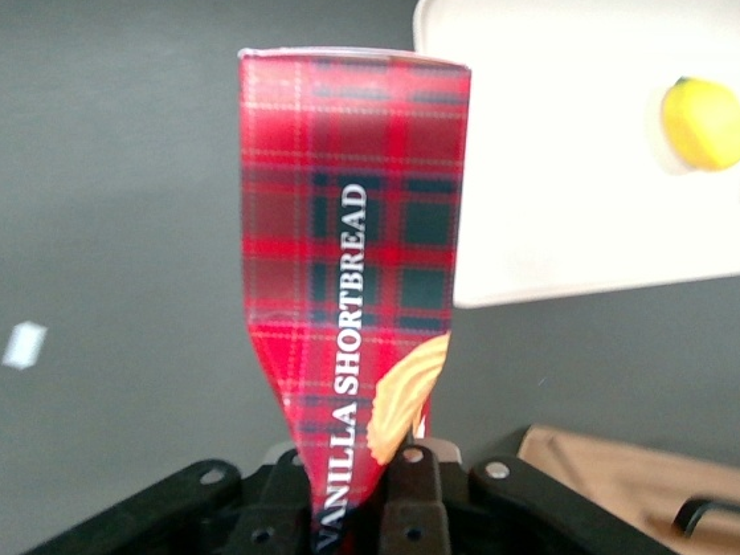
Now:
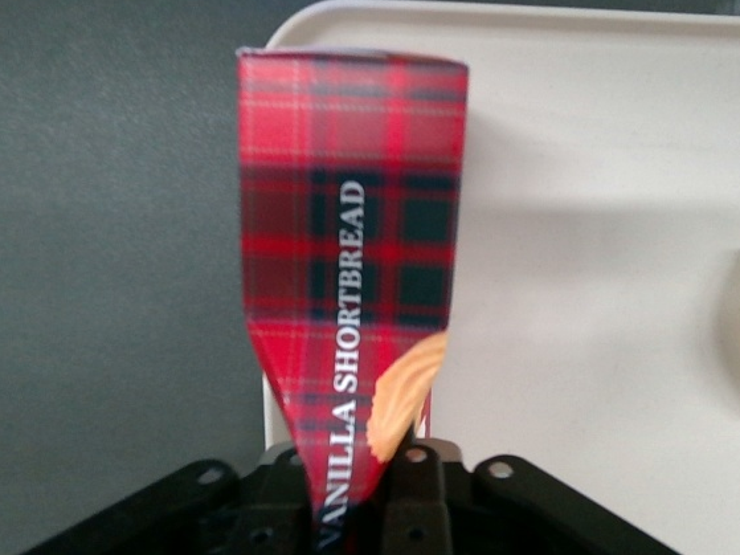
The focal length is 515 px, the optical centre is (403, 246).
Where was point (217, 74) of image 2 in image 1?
[396, 15]
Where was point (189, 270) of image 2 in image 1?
hidden
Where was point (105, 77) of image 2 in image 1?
[345, 21]
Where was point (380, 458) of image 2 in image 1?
moved
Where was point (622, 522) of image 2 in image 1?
on the gripper
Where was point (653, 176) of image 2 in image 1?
[606, 48]
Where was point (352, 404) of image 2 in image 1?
moved
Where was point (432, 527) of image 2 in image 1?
on the gripper
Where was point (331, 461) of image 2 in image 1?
moved
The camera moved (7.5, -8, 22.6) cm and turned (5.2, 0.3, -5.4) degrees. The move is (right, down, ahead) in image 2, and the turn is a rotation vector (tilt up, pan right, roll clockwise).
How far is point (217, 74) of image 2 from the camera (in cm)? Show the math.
Same point in image 1: (396, 15)
Lens distortion: small
With the camera's turn undone = (396, 15) rotated by (-5.2, -0.3, 5.4) degrees = (412, 69)
Shift in x = 412 - 217 = 195 px
Pixels from centre = 412 - 403 = 9 px
Depth = (focal length * move right - pixels from centre * move ahead) / shift = (515 * 7.5 - 9 * 22.6) / 195 = (3862.5 - 203.4) / 195 = 3659.1 / 195 = 18.8 cm
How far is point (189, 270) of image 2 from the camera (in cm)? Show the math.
Same point in image 1: hidden, so can't triangulate
Estimated depth ≈ 19.6 cm
